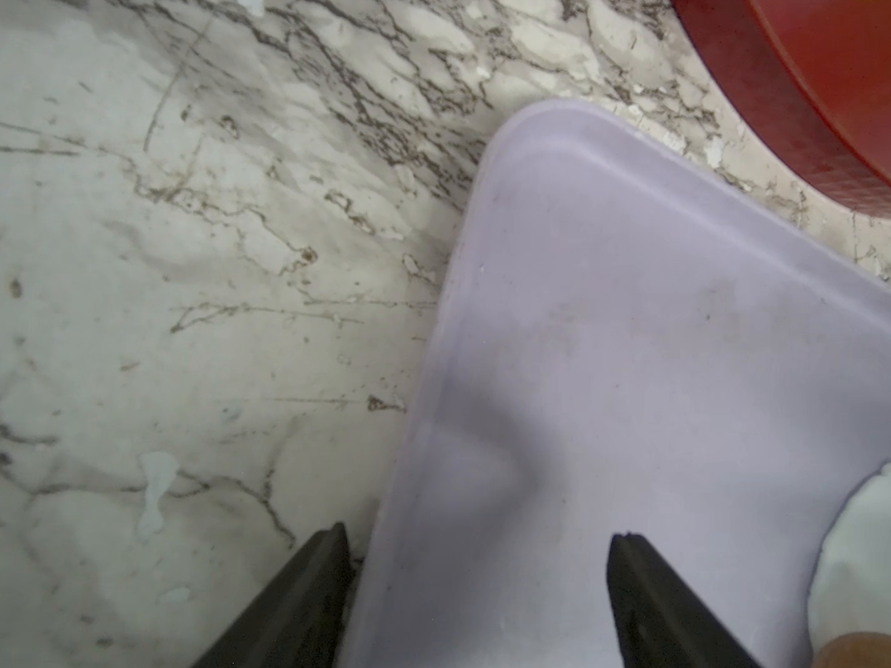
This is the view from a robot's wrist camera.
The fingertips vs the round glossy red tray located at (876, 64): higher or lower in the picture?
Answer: lower
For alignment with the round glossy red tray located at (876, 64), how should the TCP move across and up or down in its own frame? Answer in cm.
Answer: right: 19.9, up: 9.9
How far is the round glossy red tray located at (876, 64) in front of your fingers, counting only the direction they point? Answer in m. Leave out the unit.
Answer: 0.176
